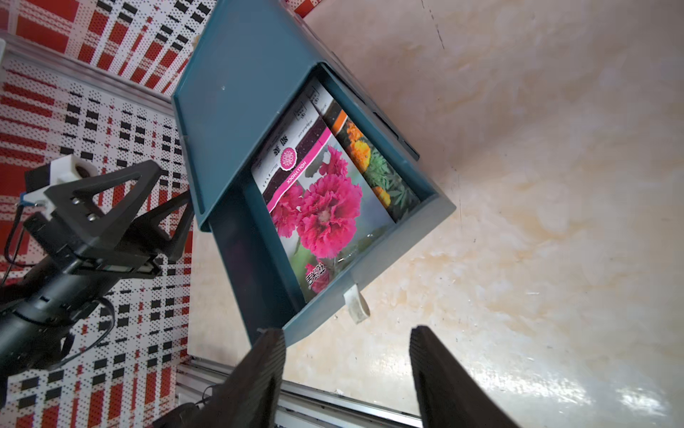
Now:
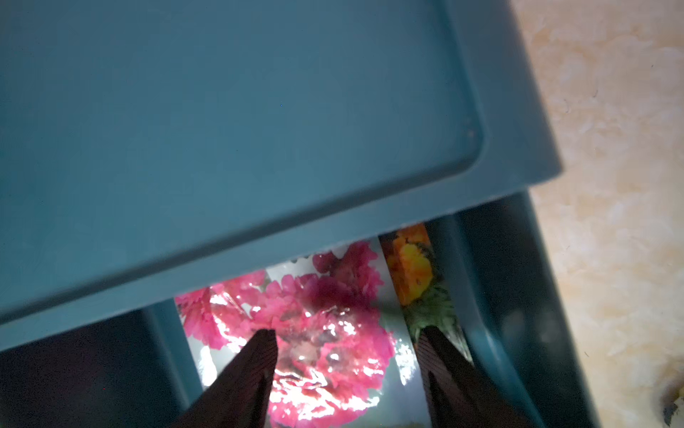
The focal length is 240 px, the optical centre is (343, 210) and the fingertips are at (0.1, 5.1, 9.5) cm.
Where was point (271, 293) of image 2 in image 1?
[306, 196]
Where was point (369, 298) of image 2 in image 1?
[344, 174]
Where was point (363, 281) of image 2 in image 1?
[340, 167]
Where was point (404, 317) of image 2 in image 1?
[364, 177]
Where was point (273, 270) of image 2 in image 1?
[304, 185]
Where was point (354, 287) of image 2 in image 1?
[337, 172]
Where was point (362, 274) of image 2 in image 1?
[338, 165]
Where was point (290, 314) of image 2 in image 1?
[315, 201]
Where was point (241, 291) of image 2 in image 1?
[295, 201]
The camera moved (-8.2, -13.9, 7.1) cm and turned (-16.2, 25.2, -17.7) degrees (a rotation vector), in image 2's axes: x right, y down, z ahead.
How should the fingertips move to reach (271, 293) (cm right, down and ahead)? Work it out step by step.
Same point in image 1: (306, 196)
Lens distortion: small
With the camera's turn undone = (306, 196) rotated by (16.2, -25.2, 17.7) degrees = (195, 82)
Disparity in y = 82 - 293 = -211 px
Pixels from centre = 82 - 210 = -128 px
Depth = (focal length * move down - pixels from centre * move ahead) / disparity = (240 * (-13.9) - (-128) * 7.1) / (-211) = (-3336 - (-908.8)) / (-211) = -2427.2 / (-211) = 11.5 cm
Right of the camera ~ -3.5 cm
Down from the camera ~ 3.7 cm
From the fingertips = (right, down, depth) - fingertips = (-3.5, 3.7, 11.5) - (0.1, 5.1, 9.5) = (-3.6, -1.4, 2.0) cm
Would the fingertips close on that exact spot? no
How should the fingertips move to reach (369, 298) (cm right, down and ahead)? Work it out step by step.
Same point in image 1: (344, 174)
Lens distortion: small
With the camera's turn undone = (344, 174) rotated by (16.2, -25.2, 17.7) degrees = (253, 76)
Disparity in y = 76 - 298 = -222 px
Pixels from centre = 76 - 210 = -134 px
Depth = (focal length * move down - pixels from centre * move ahead) / disparity = (240 * (-13.9) - (-134) * 7.1) / (-222) = (-3336 - (-951.4)) / (-222) = -2384.6 / (-222) = 10.7 cm
Right of the camera ~ 1.2 cm
Down from the camera ~ 3.7 cm
From the fingertips = (right, down, depth) - fingertips = (1.2, 3.7, 10.7) - (0.1, 5.1, 9.5) = (1.1, -1.4, 1.2) cm
Would the fingertips close on that exact spot? no
